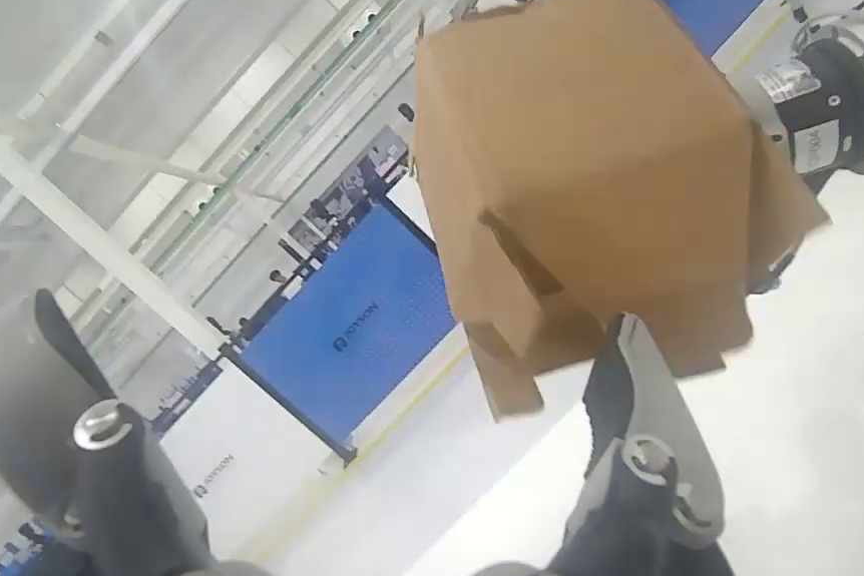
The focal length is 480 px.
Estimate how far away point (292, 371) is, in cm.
336.9
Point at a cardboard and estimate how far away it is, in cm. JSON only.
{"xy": [594, 172], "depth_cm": 13.6}
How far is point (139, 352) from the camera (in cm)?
485.9
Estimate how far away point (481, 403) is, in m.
2.499
